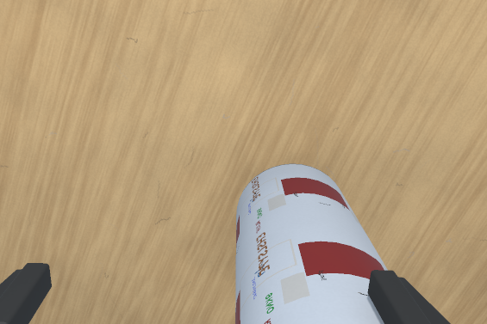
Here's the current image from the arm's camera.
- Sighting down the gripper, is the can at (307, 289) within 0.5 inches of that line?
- no
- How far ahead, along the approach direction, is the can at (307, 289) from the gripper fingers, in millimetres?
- 6 millimetres
